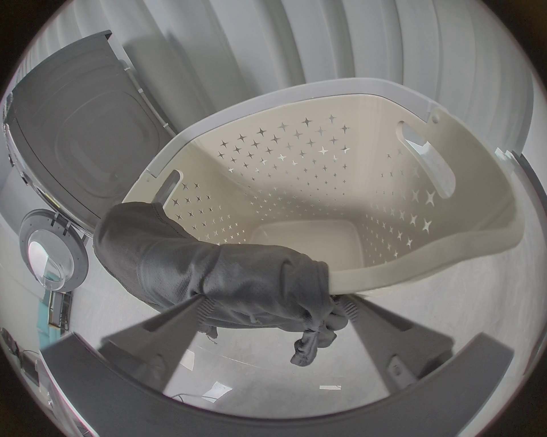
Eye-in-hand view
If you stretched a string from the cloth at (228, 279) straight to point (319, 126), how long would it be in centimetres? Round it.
25 cm
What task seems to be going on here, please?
It looks like a gripper is handling laundry, either putting a garment into a basket or taking it out.
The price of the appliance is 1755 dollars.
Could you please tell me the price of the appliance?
The appliance is priced at 1755 dollars.
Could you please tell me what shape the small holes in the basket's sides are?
The small holes are shaped like four-pointed stars.
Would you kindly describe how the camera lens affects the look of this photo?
The photo has a strong fisheye distortion, with curved lines and dark rounded corners.
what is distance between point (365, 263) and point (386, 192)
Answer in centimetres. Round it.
20 cm
